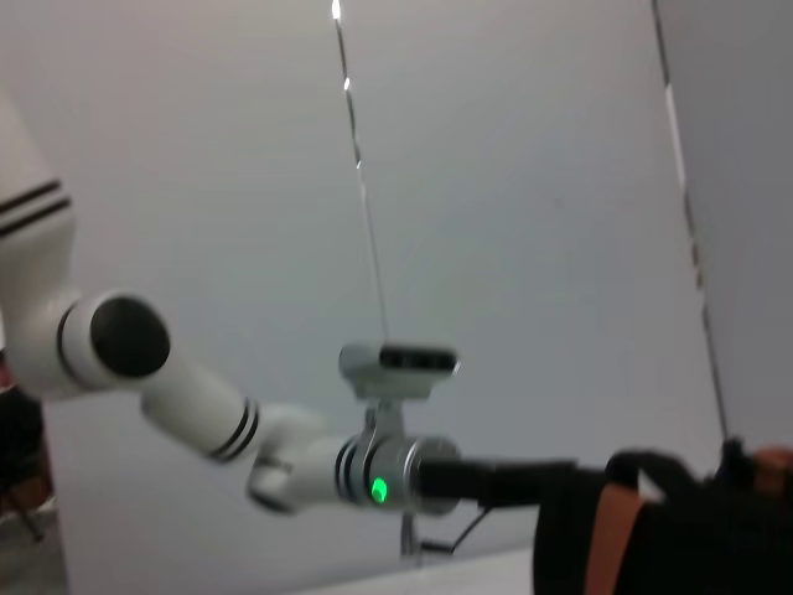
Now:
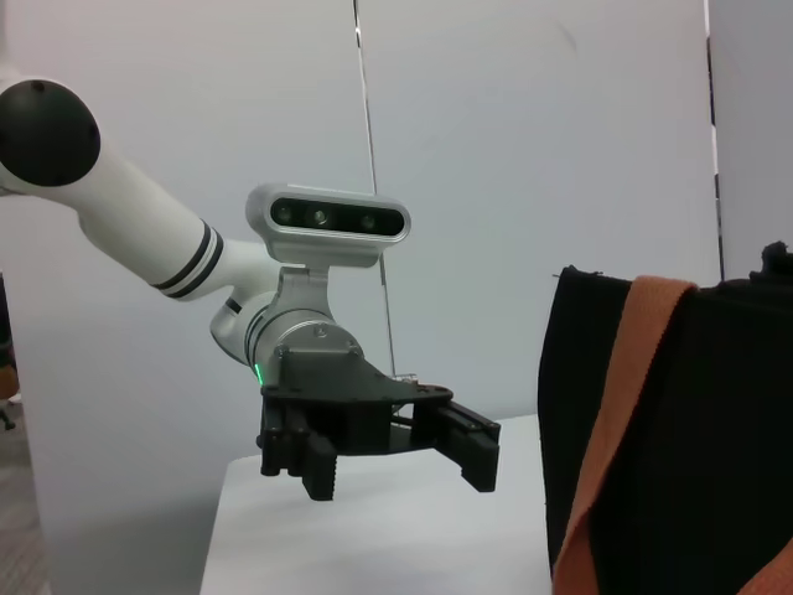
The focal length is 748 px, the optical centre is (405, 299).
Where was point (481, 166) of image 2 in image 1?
[487, 317]
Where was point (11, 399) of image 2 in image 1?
[39, 510]
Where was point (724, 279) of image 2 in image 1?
[725, 415]
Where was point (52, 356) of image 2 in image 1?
[92, 512]
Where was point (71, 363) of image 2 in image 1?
[109, 519]
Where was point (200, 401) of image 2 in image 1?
[227, 551]
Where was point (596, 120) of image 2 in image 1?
[592, 272]
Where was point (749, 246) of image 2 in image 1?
[745, 385]
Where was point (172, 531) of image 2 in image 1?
out of view
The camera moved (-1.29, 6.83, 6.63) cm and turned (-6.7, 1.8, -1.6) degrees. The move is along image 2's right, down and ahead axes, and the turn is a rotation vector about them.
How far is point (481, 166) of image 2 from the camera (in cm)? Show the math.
Same point in image 1: (487, 317)
Lens distortion: small
With the camera's turn undone = (487, 317) rotated by (6.7, -1.8, 1.6) degrees = (464, 231)
Shift in y = 231 − 166 = 65 px
Pixels from centre = 231 − 299 = -68 px
Depth = (focal length × move down − pixels from centre × move ahead) / shift = (748 × 6.83 − (-68) × 6.63) / 65 = (5108.84 − (-450.84)) / 65 = 5559.68 / 65 = 85.5 cm
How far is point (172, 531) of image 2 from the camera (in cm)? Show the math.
Same point in image 1: out of view, so can't triangulate
Depth ≈ 81.8 cm
